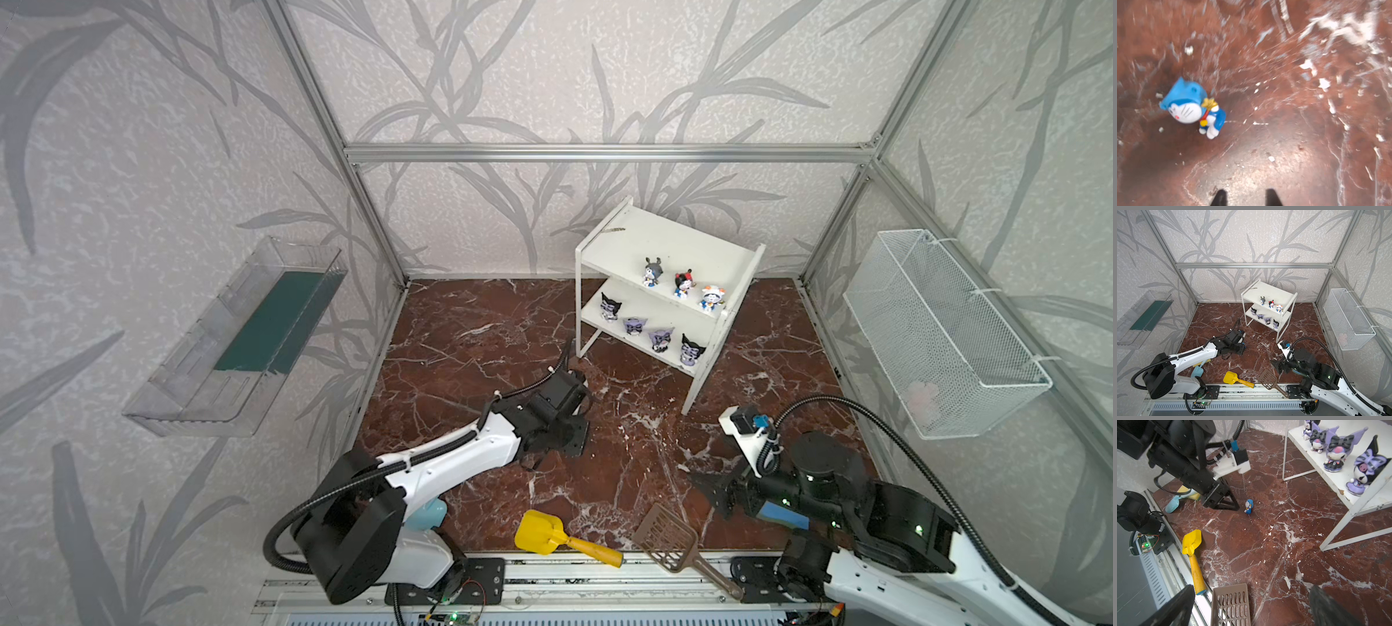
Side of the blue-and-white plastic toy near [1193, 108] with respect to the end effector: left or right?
left

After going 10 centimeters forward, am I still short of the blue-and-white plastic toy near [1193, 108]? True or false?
false

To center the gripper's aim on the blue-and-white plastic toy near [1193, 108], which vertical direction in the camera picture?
up

